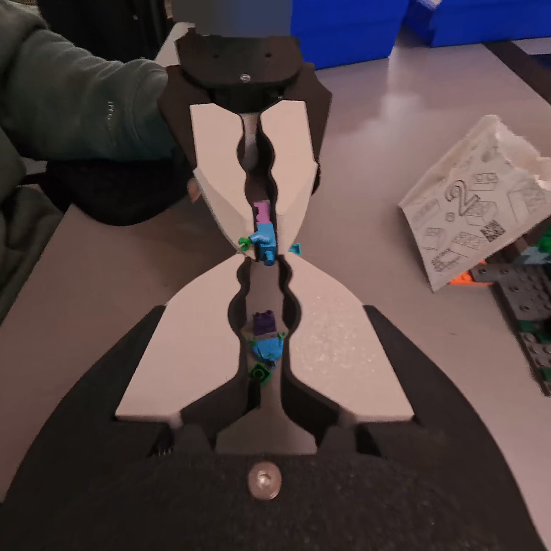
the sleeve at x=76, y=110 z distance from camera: 26.3cm
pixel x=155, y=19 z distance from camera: 96.5cm
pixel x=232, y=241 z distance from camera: 14.6cm
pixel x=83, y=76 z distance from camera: 25.7cm
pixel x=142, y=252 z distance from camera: 25.2cm
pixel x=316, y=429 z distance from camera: 7.3cm
